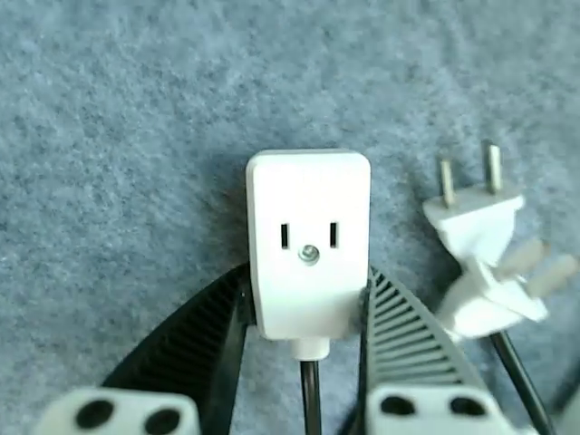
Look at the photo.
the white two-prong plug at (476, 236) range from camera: 11.1 cm
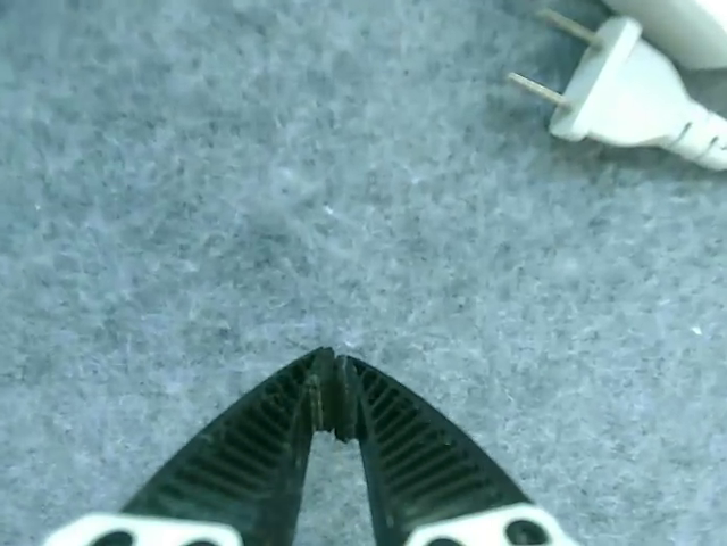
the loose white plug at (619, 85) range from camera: 9.9 cm
